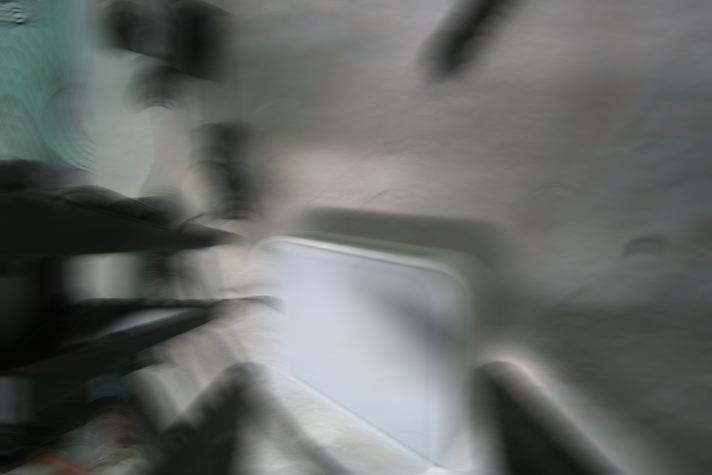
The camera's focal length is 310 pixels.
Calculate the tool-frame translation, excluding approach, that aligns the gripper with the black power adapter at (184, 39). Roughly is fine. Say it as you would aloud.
Twelve centimetres left and nine centimetres up.
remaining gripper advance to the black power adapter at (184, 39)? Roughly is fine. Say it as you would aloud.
Eighteen centimetres.
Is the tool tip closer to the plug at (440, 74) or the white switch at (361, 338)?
The white switch.
